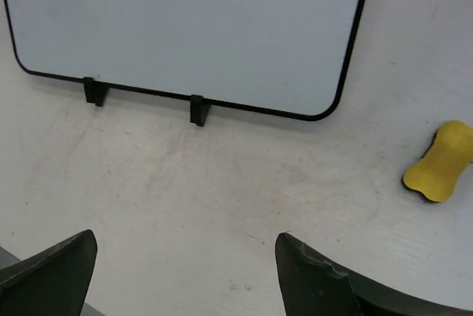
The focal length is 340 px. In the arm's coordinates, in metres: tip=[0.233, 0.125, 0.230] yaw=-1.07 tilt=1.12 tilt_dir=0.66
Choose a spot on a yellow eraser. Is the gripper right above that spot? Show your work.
Yellow eraser: at (438, 162)
Spot straight below the gripper: (260, 259)
Gap right in the picture ≈ 0.162 m
Gap up in the picture ≈ 0.082 m
Picture right, in the arm's axes = (cos(yaw), sin(yaw)) = (cos(-1.07), sin(-1.07)) = (0.480, -0.877)
Picture up, in the arm's axes = (-sin(yaw), cos(yaw)) = (0.877, 0.480)
Move = gap right × picture right + gap up × picture up = 0.162 × (0.480, -0.877) + 0.082 × (0.877, 0.480) = (0.150, -0.103) m
Target = tip + move = (0.233, 0.125) + (0.150, -0.103) = (0.383, 0.022) m
Length of the move = √(0.150² + (-0.103)²) = 0.182 m
Lined up (within 0.02 m)? 0.182 ≥ 0.02, so no
